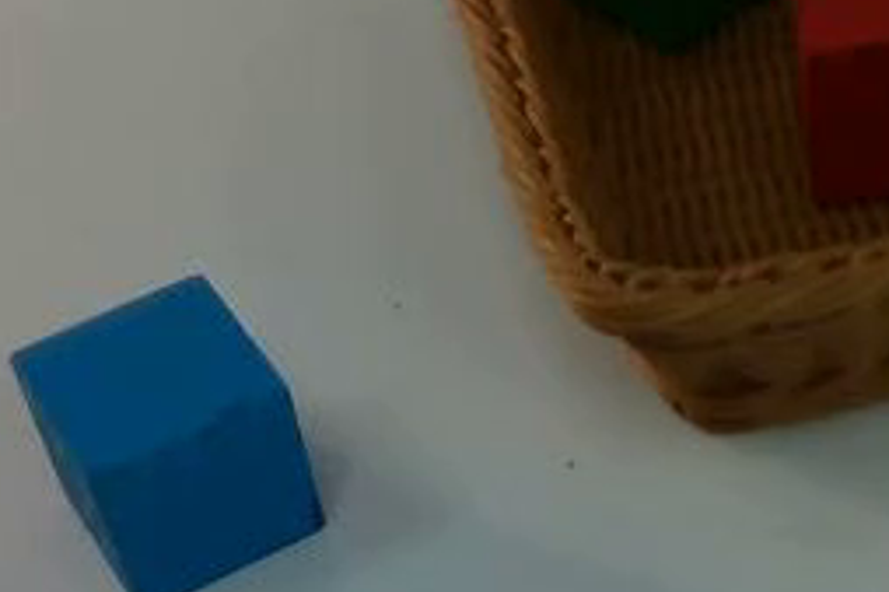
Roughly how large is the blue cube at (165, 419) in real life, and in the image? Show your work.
Physical size: about 6.6 cm
Edges: (113, 310), (236, 565)
Size in the image = sqrt((236 - 113)^2 + (565 - 310)^2) = 283 px
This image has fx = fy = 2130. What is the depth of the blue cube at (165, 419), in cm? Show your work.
Distance from the camera = focal length * physical size / size in the image = 2130 * 6.6 / 283 = 49.7 cm
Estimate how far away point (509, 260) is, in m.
0.585
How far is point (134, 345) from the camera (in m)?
0.498
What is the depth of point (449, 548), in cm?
51.8
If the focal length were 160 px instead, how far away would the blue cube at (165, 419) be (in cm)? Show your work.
Distance from the camera = focal length * physical size / size in the image = 160 * 6.6 / 283 = 3.7 cm
